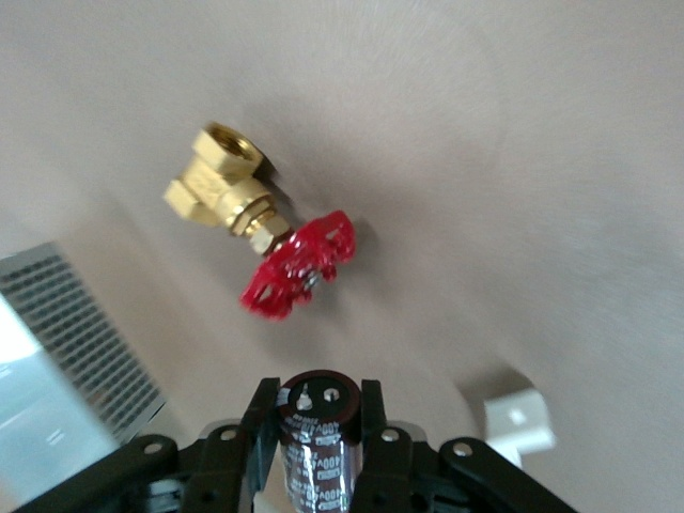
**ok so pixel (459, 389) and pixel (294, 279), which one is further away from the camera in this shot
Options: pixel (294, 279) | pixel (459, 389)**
pixel (459, 389)

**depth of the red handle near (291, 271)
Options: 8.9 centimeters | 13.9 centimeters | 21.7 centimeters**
13.9 centimeters

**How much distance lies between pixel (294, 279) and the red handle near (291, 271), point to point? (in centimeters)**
0.4 centimeters

